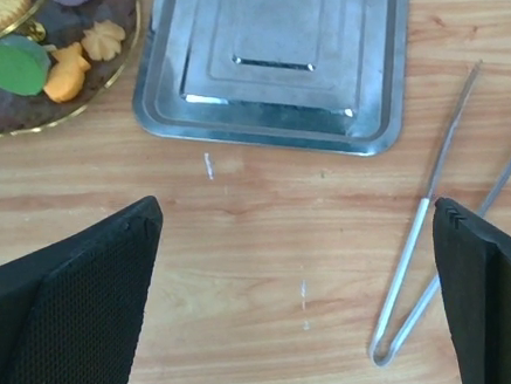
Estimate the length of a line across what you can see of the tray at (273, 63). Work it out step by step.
Actual span ≈ 25.9 cm
Edge pixels: (156, 0), (406, 13)
Span in the image = √((406 − 156)² + (13 − 0)²) = 250 px
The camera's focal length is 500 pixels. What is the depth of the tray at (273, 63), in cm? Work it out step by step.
Depth = focal length × actual span ÷ span in the image = 500 × 25.9 ÷ 250 = 51.8 cm
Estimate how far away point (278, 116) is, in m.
0.490
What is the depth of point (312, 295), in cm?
44.3
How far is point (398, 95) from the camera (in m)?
0.490
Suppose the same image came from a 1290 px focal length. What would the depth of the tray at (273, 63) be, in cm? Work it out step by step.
Depth = focal length × actual span ÷ span in the image = 1290 × 25.9 ÷ 250 = 133.6 cm
